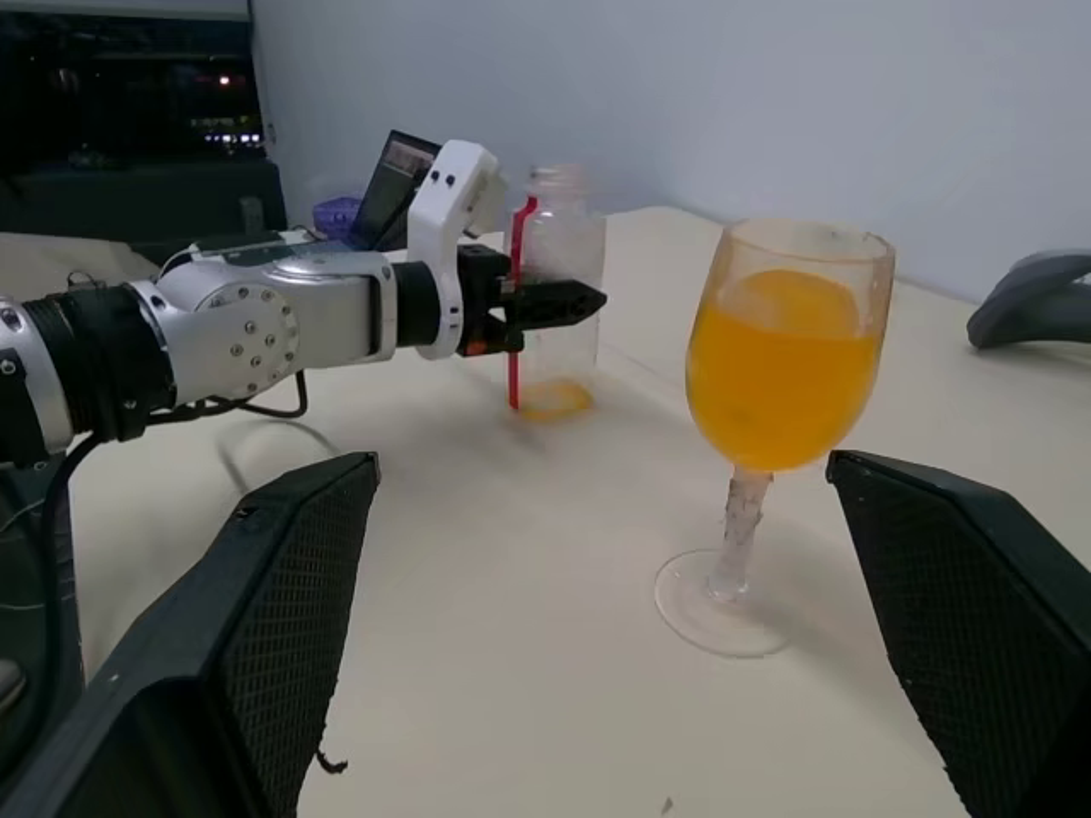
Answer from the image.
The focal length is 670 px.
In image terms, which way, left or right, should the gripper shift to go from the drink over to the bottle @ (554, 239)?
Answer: left
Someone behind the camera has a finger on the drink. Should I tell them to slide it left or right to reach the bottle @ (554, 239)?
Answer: left
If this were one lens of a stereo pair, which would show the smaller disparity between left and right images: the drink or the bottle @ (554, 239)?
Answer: the bottle
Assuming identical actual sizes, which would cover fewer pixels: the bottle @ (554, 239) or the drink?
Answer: the bottle
